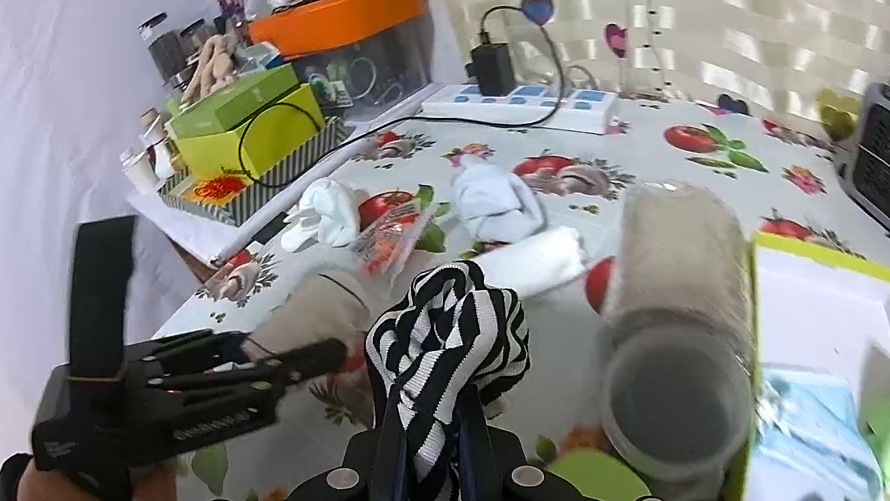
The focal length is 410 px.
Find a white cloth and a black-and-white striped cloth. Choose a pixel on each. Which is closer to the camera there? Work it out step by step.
White cloth: pixel (496, 205), depth ≈ 30.2 cm
Black-and-white striped cloth: pixel (455, 332), depth ≈ 11.0 cm
Compare the depths: 11.0 < 30.2
Closer: black-and-white striped cloth
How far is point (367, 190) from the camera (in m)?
0.440
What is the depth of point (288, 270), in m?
0.379
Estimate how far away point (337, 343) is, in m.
0.228
